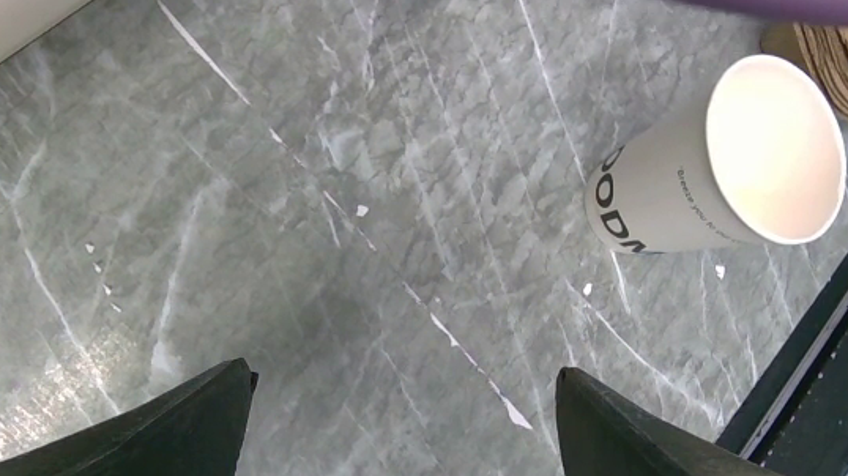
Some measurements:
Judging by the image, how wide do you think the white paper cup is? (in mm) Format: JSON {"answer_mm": 72}
